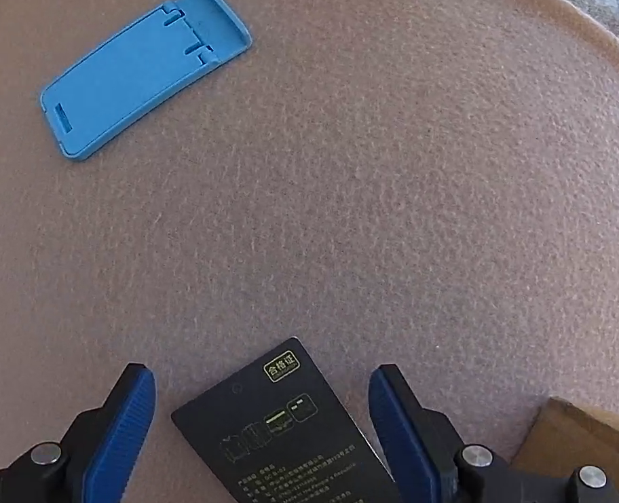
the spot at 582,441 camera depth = 0.098 m
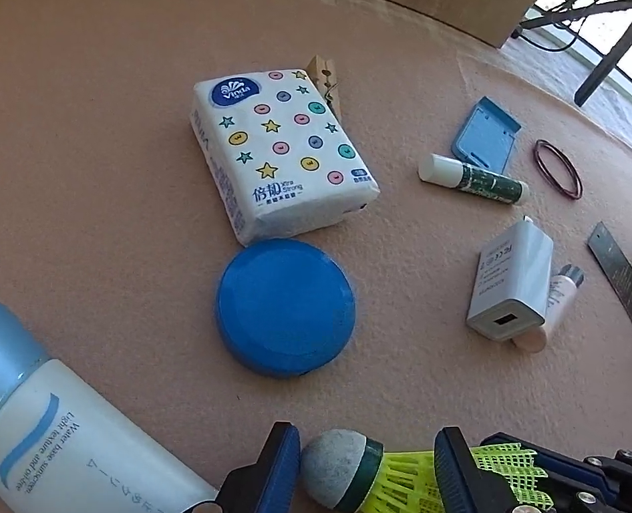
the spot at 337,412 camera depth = 0.142 m
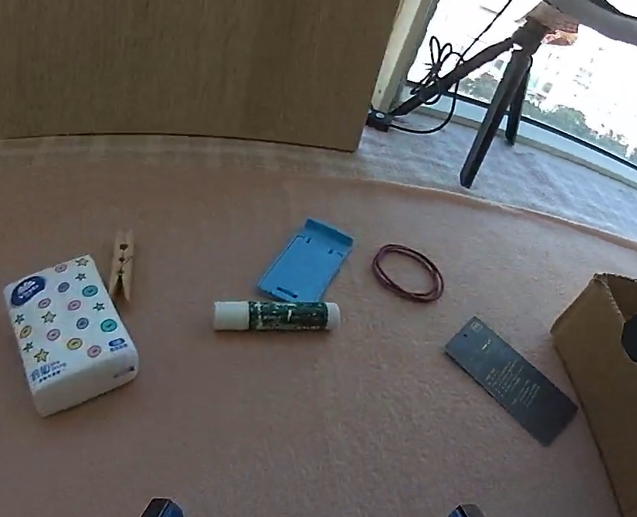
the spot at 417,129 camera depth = 0.540 m
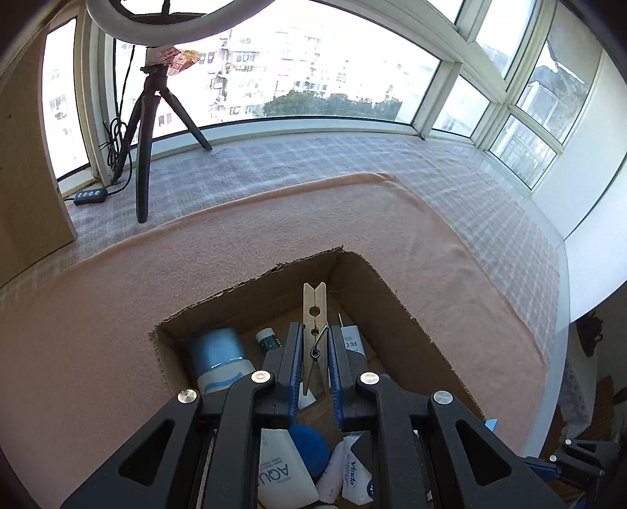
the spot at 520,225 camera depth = 0.563 m
